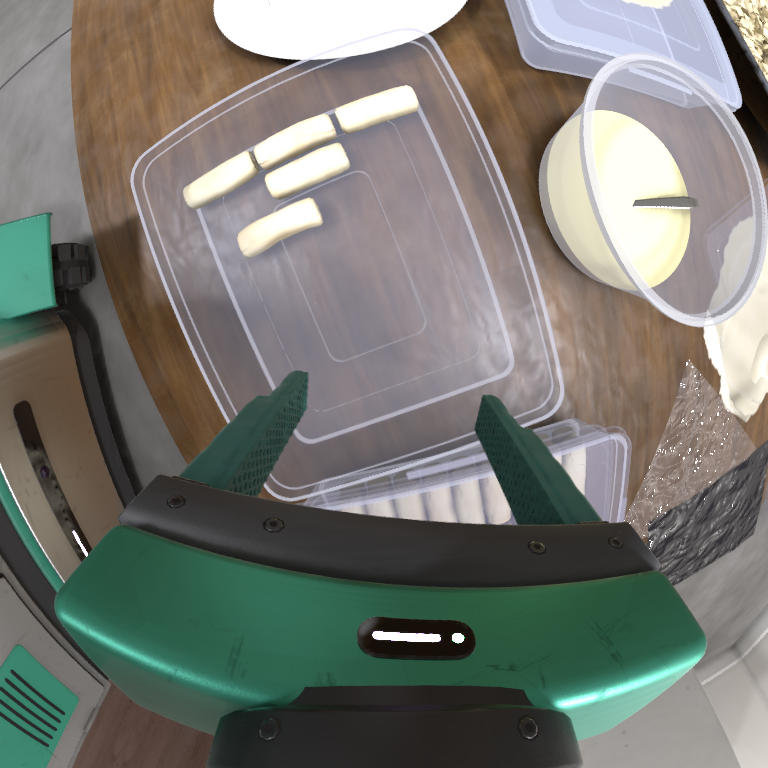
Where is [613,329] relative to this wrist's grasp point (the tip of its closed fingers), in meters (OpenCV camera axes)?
(0.235, -0.068, 0.104)

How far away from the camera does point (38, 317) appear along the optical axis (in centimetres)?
21.8

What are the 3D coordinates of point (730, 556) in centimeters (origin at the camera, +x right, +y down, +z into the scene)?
(79.3, 39.5, 45.2)

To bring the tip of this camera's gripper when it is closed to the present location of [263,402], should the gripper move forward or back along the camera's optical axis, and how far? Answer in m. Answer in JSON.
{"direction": "back", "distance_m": 0.056}

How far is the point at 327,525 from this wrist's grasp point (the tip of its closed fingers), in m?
0.140

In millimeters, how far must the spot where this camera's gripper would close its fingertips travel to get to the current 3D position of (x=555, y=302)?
208

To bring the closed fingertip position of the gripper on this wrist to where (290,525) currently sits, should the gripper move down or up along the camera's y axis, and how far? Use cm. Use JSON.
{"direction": "down", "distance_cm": 1.9}

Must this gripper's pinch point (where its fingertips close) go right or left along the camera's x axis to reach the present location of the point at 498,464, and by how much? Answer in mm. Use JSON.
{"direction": "right", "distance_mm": 50}

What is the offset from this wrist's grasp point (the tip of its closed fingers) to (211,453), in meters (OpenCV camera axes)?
(-0.064, 0.013, -0.101)

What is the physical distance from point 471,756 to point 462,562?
4.3cm

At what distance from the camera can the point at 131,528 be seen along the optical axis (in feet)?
0.182

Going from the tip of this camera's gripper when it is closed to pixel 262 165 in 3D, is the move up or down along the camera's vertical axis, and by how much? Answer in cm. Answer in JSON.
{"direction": "up", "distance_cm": 20.2}

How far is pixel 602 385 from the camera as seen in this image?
0.332m

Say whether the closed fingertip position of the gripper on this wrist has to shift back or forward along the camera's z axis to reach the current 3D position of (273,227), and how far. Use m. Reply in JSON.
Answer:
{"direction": "forward", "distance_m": 0.057}

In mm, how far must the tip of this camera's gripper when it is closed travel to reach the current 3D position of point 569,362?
220

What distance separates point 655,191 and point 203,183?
43.1 centimetres

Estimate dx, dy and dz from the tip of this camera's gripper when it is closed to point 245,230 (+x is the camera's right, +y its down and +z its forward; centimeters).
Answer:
(-12.6, -14.4, 6.3)

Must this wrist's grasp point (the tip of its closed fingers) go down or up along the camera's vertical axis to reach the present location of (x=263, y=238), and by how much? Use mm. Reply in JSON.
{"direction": "up", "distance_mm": 134}

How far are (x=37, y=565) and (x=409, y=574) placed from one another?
1.177ft

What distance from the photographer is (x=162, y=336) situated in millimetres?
327
